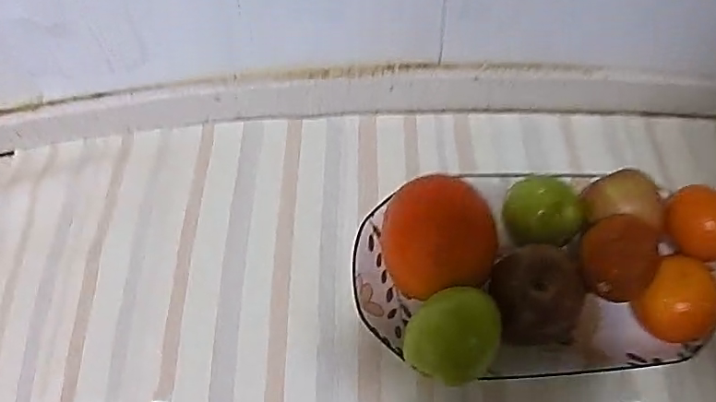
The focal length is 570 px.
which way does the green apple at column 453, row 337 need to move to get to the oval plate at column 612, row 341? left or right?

Right.

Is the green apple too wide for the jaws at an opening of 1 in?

Yes.

